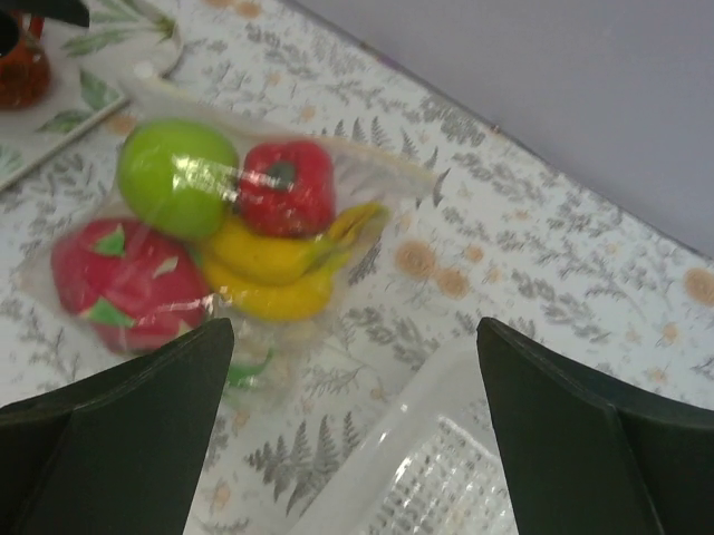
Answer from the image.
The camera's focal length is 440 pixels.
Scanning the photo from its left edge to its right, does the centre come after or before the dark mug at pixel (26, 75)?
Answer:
after
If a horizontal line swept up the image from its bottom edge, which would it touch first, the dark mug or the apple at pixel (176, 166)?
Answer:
the apple
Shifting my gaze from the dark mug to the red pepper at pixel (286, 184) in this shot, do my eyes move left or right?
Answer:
right
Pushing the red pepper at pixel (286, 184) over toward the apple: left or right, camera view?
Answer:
left
